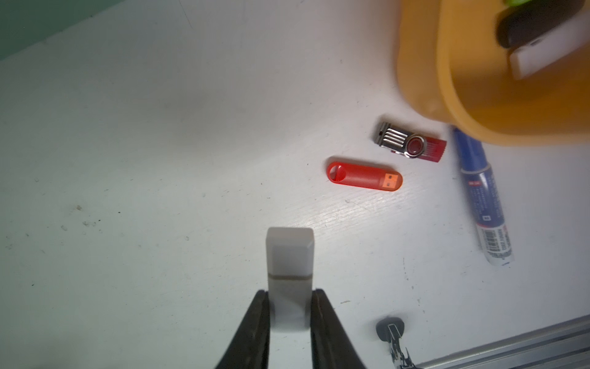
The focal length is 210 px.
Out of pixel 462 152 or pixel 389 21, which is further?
pixel 462 152

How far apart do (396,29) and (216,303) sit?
0.279 meters

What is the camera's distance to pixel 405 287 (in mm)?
214

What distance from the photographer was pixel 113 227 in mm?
192

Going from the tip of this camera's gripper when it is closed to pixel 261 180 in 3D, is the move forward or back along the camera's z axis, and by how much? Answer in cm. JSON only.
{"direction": "forward", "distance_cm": 8.4}

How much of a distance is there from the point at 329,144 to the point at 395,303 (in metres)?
0.176

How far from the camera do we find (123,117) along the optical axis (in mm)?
164

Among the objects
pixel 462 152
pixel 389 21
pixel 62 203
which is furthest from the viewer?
pixel 62 203

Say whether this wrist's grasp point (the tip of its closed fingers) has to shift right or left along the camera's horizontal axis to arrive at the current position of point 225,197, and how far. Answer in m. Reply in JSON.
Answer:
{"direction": "left", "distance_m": 0.060}

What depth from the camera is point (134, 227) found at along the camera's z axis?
0.192 m

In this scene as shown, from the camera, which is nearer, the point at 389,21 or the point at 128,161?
the point at 389,21

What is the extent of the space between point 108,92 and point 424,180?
0.872 ft

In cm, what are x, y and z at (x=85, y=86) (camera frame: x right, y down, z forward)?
(-15.8, -6.9, 15.7)

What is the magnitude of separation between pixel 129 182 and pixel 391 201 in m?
0.231

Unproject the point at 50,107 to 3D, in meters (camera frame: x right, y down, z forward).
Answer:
(-0.191, -0.055, 0.161)

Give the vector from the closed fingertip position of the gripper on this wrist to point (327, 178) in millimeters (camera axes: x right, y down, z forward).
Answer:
(30, -53, 84)

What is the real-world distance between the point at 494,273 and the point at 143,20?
0.373 metres

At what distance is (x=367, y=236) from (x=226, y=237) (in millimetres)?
133

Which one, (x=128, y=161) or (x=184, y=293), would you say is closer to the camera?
(x=128, y=161)

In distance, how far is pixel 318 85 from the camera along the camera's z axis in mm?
157

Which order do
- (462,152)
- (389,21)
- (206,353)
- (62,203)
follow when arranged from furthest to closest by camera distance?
(206,353) → (62,203) → (462,152) → (389,21)

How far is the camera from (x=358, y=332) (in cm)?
23.1

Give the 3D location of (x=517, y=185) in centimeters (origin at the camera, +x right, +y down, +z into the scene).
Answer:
(19.6, 0.3, 17.9)

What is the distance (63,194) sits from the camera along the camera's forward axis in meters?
0.183

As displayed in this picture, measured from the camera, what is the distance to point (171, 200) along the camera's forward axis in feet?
0.605

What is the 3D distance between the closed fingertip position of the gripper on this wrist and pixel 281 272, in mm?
23

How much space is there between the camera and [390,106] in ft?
0.532
